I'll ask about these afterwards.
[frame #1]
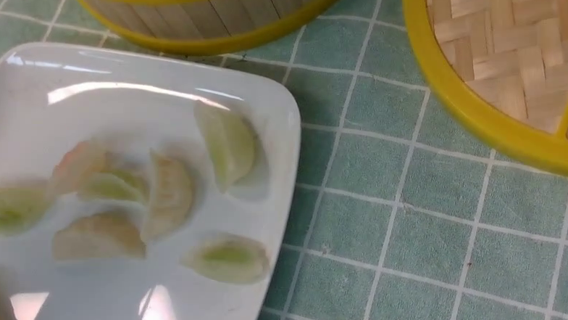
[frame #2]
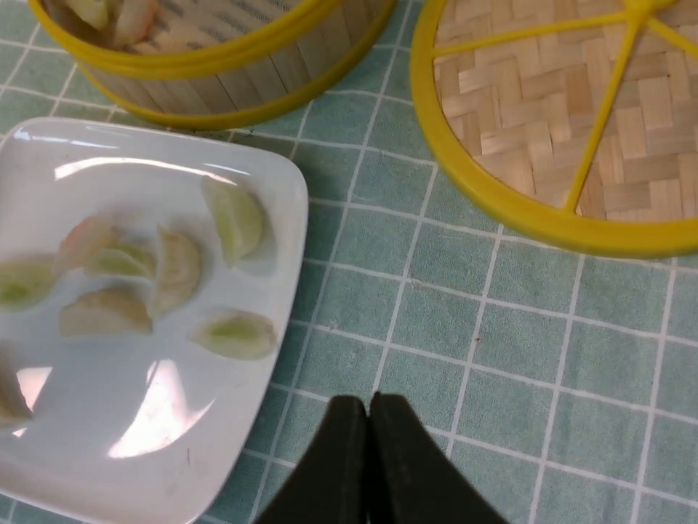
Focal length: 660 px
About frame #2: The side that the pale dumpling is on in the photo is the left.
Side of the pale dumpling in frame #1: left.
